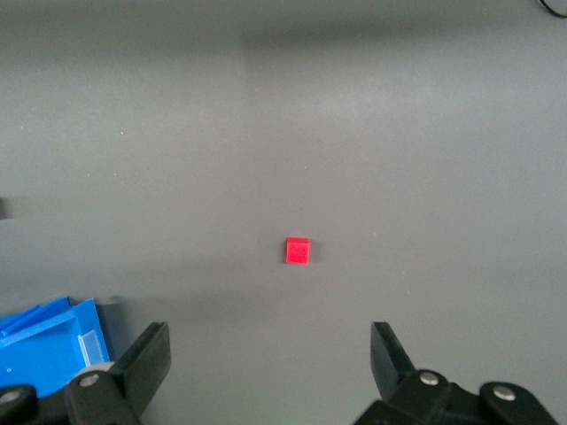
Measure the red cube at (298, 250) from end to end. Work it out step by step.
True size: about 4.6 cm
Edge pixels: (298, 237), (298, 264)
Size in pixels = 264 - 237 = 27 px
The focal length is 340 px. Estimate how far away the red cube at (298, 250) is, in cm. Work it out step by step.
Depth = focal length * true size / size in pixels = 340 * 4.6 / 27 = 57.9 cm
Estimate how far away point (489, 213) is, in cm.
58.1
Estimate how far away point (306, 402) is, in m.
0.640
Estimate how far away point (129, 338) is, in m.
0.624
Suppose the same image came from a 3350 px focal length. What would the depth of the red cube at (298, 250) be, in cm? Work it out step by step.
Depth = focal length * true size / size in pixels = 3350 * 4.6 / 27 = 570.7 cm
